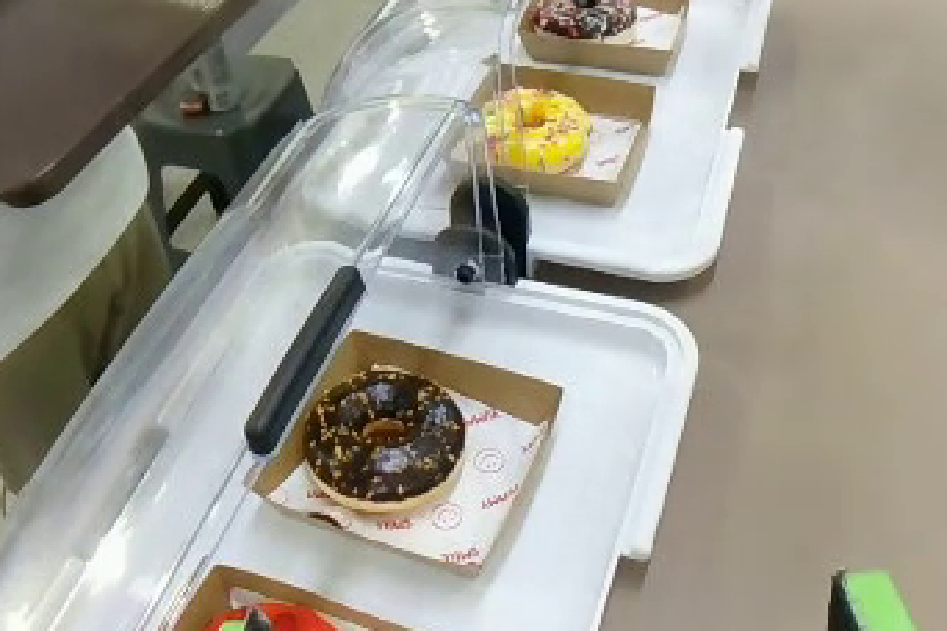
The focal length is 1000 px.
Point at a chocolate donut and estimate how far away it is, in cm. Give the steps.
Location: (386, 435)
Endpoints: (305, 440), (463, 440)
Size in the image = 463 - 305 = 158 px
Real size ~ 8.9 cm
Depth = focal length * real size / size in the image = 1000 * 8.9 / 158 = 56.3 cm
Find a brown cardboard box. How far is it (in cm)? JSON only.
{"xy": [533, 399], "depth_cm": 59.0}
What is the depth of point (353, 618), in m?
0.50
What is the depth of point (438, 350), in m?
0.60
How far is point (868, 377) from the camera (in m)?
0.61
